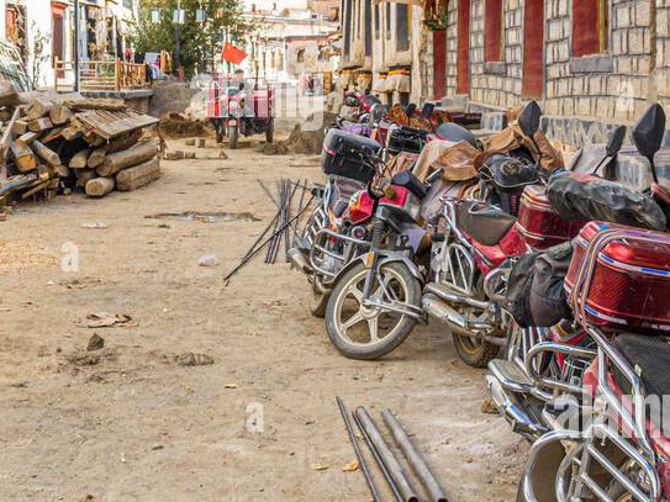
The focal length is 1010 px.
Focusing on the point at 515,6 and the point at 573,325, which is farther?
the point at 515,6

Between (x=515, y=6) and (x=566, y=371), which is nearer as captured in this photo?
(x=566, y=371)

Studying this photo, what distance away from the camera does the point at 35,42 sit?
30.9 m

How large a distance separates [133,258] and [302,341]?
4005mm

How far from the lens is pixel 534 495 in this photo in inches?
151

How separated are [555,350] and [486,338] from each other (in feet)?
7.48

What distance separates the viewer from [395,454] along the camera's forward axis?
5169 millimetres

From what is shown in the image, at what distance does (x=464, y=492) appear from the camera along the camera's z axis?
15.9 ft

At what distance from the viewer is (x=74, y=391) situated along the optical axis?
249 inches

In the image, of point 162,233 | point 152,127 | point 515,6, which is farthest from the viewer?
point 152,127

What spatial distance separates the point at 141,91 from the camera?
110 ft

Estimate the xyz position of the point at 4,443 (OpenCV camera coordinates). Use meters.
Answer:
(-1.76, 1.02, 5.35)

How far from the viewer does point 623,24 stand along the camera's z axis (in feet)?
35.9

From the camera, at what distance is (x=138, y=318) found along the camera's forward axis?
27.2 feet

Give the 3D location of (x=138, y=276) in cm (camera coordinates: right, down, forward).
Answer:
(-198, 26, 1009)

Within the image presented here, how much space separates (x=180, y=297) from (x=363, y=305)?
2.58 metres

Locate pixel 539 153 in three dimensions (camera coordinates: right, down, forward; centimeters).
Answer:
(150, -73, 757)

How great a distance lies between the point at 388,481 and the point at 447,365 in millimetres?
2175

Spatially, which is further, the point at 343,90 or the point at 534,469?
the point at 343,90

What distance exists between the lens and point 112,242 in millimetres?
12152

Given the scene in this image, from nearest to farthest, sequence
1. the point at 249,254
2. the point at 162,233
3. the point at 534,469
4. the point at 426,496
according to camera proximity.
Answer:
the point at 534,469 < the point at 426,496 < the point at 249,254 < the point at 162,233

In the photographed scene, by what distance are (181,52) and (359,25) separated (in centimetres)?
1100

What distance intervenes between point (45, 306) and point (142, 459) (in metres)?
3.85
